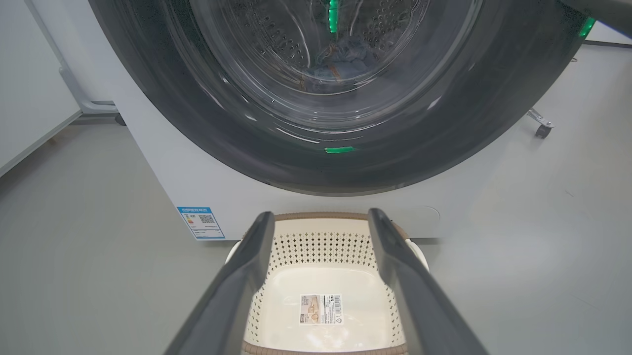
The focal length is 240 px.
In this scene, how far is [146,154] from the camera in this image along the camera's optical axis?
383mm

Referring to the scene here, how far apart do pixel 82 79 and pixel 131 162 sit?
401mm

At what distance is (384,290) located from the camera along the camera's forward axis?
47.3 cm

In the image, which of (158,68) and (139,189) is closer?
(158,68)

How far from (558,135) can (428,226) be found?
946mm

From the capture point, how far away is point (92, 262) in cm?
50.7

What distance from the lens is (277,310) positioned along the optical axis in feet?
1.460

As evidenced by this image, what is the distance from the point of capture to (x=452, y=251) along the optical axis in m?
0.556

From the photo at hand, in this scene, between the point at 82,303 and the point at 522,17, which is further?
the point at 82,303

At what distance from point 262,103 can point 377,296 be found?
0.408m

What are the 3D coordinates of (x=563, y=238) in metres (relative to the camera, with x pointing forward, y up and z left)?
(0.588, -0.127, -0.629)

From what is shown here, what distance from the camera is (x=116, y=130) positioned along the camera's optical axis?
0.898 m

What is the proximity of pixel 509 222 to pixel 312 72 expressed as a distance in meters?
0.631

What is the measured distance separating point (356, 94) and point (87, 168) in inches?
34.25

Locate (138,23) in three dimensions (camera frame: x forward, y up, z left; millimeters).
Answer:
(243, 176, 191)

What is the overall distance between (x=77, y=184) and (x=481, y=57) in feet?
3.258

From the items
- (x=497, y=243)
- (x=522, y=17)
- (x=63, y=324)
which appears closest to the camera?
(x=522, y=17)

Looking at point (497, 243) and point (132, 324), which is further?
point (497, 243)

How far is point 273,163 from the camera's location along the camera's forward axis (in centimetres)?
35.6

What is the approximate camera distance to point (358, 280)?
49.6 cm

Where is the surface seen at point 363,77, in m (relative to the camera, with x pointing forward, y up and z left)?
(0.397, 0.185, -0.075)

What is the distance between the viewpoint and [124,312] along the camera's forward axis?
1.438 feet

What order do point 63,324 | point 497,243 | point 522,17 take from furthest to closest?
point 497,243 > point 63,324 > point 522,17
